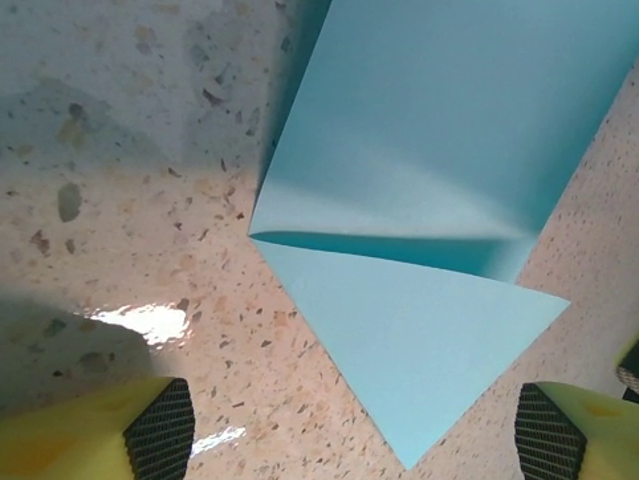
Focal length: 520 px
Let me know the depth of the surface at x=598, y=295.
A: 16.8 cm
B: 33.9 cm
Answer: B
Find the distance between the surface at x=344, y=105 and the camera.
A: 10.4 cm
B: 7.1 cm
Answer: A
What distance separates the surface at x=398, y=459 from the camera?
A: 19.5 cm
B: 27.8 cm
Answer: A
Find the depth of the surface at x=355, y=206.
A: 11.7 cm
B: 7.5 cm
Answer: A
